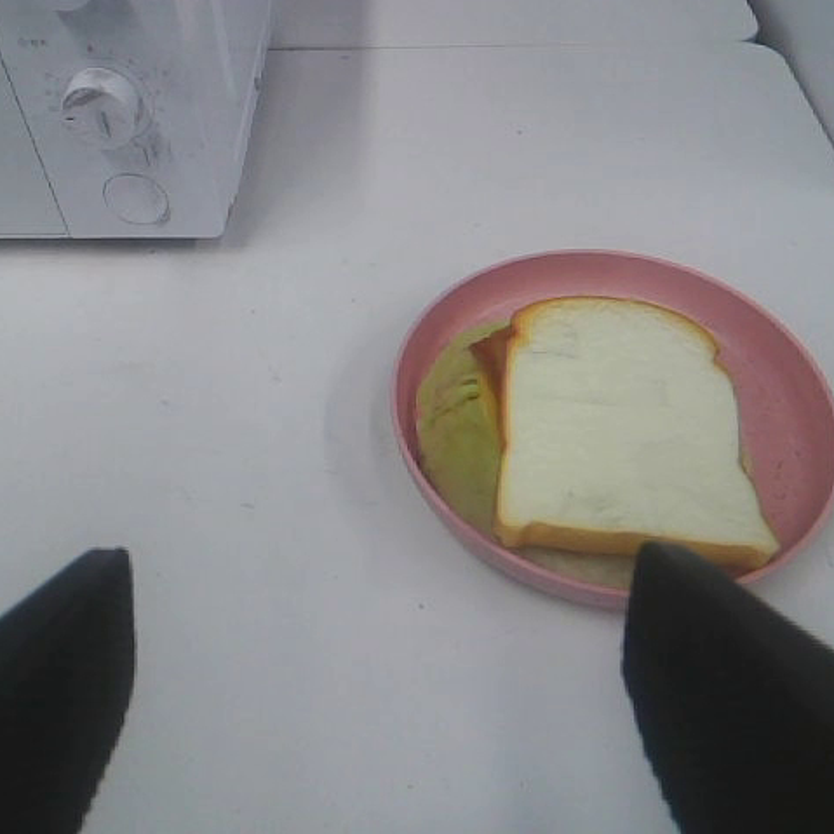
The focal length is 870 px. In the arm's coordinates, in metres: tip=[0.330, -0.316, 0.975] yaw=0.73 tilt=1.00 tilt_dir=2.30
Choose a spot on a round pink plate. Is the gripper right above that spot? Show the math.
Round pink plate: pixel (798, 373)
Where the gripper would land: below the image
Gap right in the image ~ 0.213 m
Gap up in the image ~ 0.211 m
Image right, in the arm's axes = (cos(yaw), sin(yaw)) = (cos(0.73), sin(0.73)) = (0.745, 0.667)
Image up, in the arm's axes = (-sin(yaw), cos(yaw)) = (-0.667, 0.745)
Move = gap right * image right + gap up * image up = 0.213 * (0.745, 0.667) + 0.211 * (-0.667, 0.745) = (0.018, 0.299) m
Target = tip + move = (0.330, -0.316) + (0.018, 0.299) = (0.348, -0.017) m
Distance to move = sqrt(0.018**2 + 0.299**2) = 0.300 m
Lined up (within 0.02 m)? 0.300 >= 0.02, so no
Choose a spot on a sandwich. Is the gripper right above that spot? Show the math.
Sandwich: pixel (617, 434)
Where the gripper would land: below the image
Gap right in the image ~ 0.107 m
Gap up in the image ~ 0.158 m
Image right, in the arm's axes = (cos(yaw), sin(yaw)) = (cos(0.73), sin(0.73)) = (0.745, 0.667)
Image up, in the arm's axes = (-sin(yaw), cos(yaw)) = (-0.667, 0.745)
Move = gap right * image right + gap up * image up = 0.107 * (0.745, 0.667) + 0.158 * (-0.667, 0.745) = (-0.026, 0.189) m
Target = tip + move = (0.330, -0.316) + (-0.026, 0.189) = (0.304, -0.127) m
Distance to move = sqrt((-0.026)**2 + 0.189**2) = 0.191 m
Lined up (within 0.02 m)? 0.191 >= 0.02, so no
